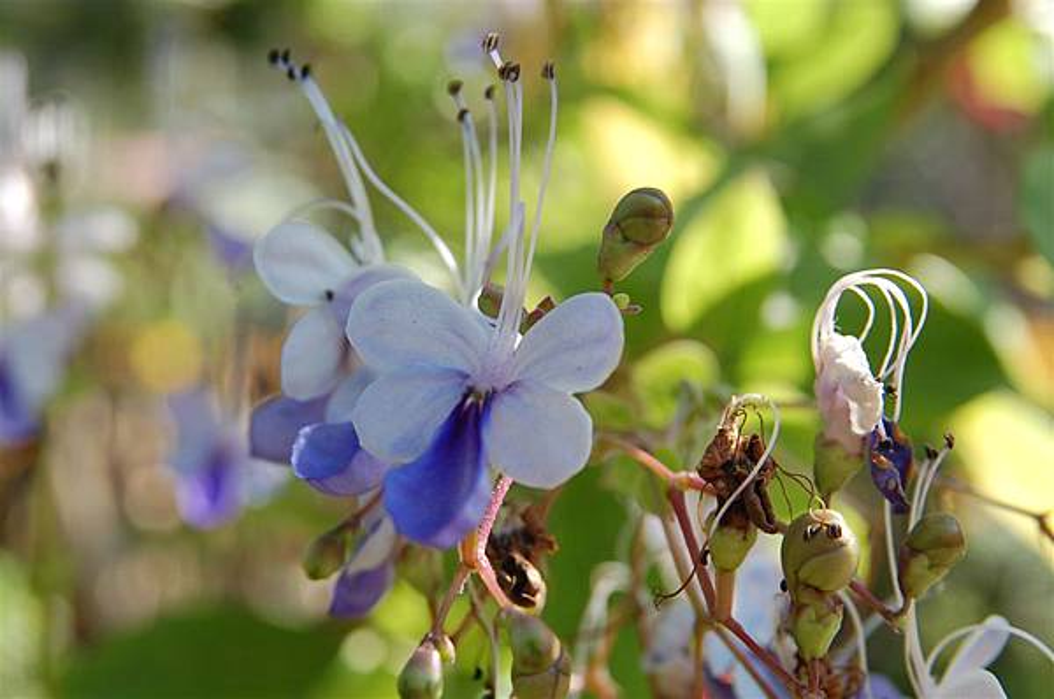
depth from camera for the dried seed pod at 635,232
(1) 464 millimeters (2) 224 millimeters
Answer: (2) 224 millimeters
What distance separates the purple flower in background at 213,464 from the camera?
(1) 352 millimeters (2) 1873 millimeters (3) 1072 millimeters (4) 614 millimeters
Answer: (1) 352 millimeters
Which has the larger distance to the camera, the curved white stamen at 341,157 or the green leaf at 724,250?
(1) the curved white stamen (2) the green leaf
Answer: (2) the green leaf
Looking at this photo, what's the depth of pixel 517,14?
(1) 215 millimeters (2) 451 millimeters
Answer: (2) 451 millimeters
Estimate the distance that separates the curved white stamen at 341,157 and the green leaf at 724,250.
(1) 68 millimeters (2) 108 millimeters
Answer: (1) 68 millimeters
